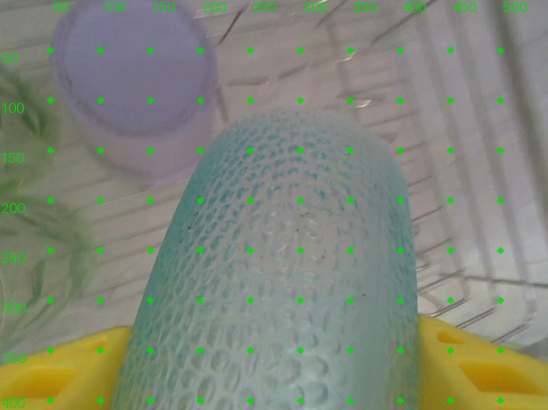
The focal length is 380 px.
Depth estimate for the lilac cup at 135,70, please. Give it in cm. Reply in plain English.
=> That's 13.7 centimetres.
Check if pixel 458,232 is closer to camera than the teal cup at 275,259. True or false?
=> False
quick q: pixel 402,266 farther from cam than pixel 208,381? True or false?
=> True
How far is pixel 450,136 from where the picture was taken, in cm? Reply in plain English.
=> Maybe 37.7 centimetres.
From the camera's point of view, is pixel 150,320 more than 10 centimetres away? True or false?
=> False
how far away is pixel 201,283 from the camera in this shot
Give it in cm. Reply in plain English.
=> The depth is 6.9 centimetres.
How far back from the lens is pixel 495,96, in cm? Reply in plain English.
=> Looks like 39.6 centimetres.
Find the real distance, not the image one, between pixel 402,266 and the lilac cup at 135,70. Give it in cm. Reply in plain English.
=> Roughly 11.6 centimetres.
